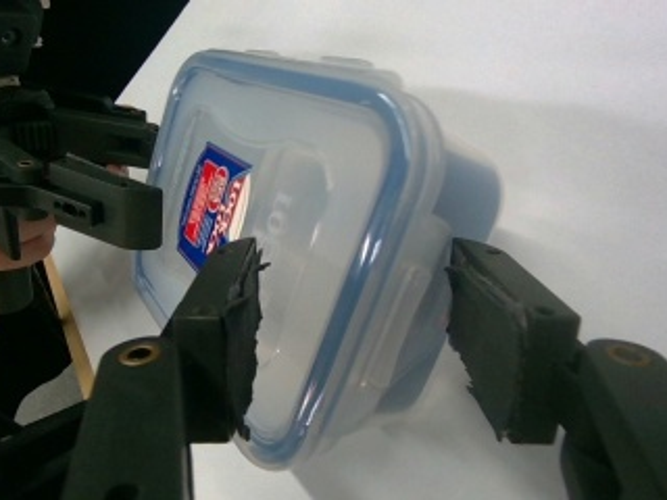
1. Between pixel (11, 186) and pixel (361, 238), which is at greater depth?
pixel (11, 186)
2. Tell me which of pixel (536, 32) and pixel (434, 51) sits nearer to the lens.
pixel (536, 32)
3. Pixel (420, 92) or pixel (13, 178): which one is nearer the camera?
pixel (13, 178)
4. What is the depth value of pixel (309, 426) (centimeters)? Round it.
about 9 centimetres
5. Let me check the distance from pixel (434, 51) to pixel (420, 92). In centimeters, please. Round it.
about 2 centimetres
